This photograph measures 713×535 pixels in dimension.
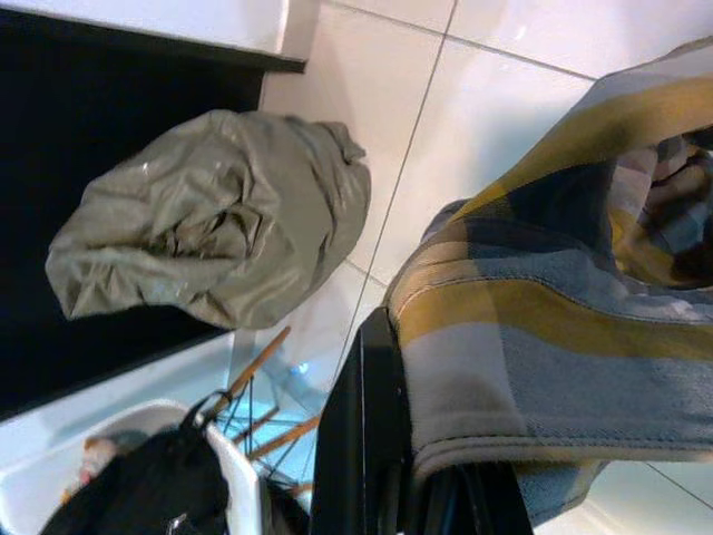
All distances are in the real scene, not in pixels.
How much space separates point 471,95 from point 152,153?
62.5 centimetres

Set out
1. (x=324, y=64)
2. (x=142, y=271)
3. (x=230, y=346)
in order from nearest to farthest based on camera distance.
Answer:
(x=142, y=271) < (x=324, y=64) < (x=230, y=346)

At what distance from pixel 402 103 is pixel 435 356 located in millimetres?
932

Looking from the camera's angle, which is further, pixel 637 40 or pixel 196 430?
pixel 196 430

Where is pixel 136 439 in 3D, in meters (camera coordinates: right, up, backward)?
(-0.507, -0.416, -1.027)

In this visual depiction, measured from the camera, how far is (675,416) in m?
0.079

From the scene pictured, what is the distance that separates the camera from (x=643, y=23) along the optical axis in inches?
26.59

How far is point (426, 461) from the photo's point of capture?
2.65 inches

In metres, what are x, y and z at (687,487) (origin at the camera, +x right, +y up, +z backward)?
(0.556, -0.384, -0.750)

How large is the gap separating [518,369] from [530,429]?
0.037ft

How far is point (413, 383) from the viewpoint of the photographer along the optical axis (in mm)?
78

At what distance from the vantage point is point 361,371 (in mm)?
83

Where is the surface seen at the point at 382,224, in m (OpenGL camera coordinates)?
(0.061, 0.080, -1.048)

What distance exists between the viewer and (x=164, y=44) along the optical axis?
83.0cm

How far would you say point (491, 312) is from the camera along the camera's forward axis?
8.8cm

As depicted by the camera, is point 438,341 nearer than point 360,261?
Yes

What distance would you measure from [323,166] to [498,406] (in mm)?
907

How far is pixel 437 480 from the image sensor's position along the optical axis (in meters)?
0.068

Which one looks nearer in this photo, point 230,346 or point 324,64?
point 324,64

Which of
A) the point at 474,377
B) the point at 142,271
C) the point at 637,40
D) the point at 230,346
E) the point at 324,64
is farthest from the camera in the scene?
the point at 230,346

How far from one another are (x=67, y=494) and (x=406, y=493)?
1.198 metres

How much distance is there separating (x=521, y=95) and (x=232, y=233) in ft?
1.941

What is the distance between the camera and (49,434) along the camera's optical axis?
109.2cm
